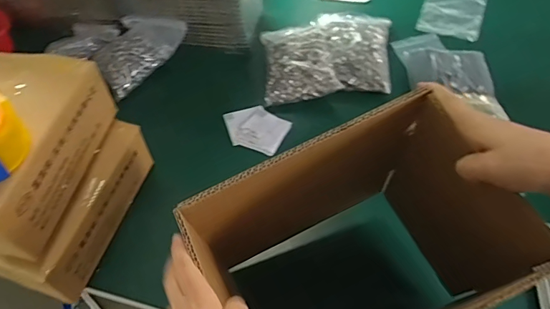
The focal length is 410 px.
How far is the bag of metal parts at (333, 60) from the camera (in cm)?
85.4
